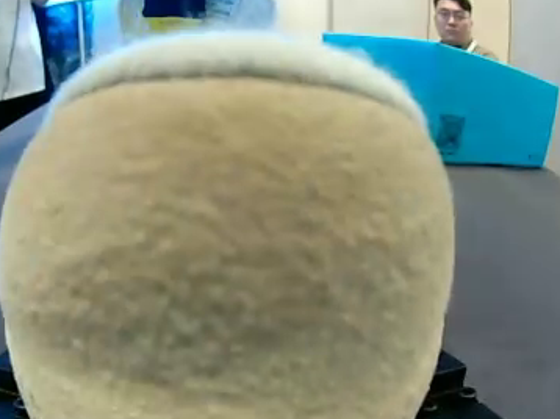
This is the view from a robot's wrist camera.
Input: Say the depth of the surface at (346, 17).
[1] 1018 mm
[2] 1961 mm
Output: [2] 1961 mm
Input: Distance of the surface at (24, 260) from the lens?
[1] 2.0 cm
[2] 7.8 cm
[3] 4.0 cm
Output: [3] 4.0 cm
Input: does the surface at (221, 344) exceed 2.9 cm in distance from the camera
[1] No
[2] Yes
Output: [2] Yes
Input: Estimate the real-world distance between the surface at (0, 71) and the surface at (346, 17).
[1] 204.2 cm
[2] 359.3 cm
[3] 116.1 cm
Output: [1] 204.2 cm
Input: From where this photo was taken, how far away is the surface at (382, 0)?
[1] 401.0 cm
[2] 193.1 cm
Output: [2] 193.1 cm
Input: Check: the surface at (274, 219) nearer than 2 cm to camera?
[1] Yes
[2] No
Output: [2] No
